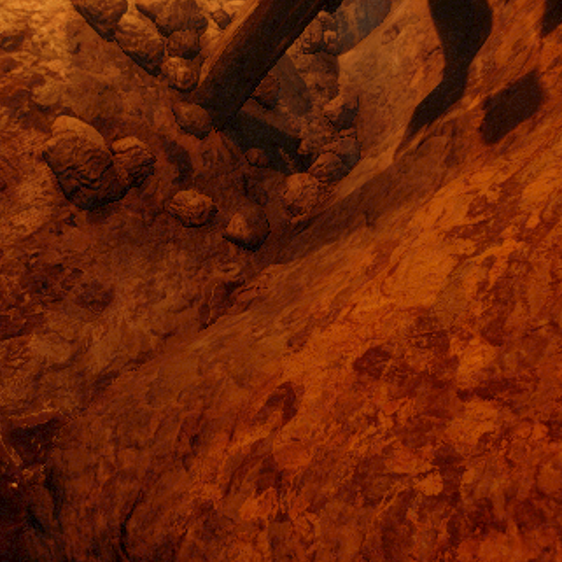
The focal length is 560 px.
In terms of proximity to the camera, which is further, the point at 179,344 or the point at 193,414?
the point at 179,344

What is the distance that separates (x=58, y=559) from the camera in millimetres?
1541

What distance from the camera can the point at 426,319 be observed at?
4.36ft

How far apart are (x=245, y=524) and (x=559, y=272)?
787 millimetres

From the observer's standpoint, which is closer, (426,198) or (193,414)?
(193,414)

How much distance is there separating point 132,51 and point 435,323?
80.3 inches

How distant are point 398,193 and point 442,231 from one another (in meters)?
0.56

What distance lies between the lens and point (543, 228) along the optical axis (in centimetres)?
124

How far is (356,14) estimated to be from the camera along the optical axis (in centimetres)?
405

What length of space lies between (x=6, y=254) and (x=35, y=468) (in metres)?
0.86

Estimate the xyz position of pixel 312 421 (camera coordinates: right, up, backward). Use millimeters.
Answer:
(65, -307, -1283)

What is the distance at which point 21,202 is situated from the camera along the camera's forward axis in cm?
224

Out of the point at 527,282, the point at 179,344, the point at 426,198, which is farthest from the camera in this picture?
the point at 179,344

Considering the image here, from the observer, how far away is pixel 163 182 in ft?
8.44

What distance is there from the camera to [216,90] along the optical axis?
2645mm

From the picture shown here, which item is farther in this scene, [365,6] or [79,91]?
[365,6]

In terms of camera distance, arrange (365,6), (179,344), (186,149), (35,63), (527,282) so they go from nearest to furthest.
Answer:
(527,282) → (179,344) → (35,63) → (186,149) → (365,6)

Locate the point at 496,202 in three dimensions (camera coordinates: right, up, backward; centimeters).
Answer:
(56, 21, -149)

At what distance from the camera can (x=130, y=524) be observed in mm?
1344

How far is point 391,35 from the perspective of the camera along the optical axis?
347cm

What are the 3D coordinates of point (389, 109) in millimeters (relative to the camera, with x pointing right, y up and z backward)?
(641, 1039, -3348)

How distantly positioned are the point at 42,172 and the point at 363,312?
1559 millimetres

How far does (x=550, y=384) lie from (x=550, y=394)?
0.02 m
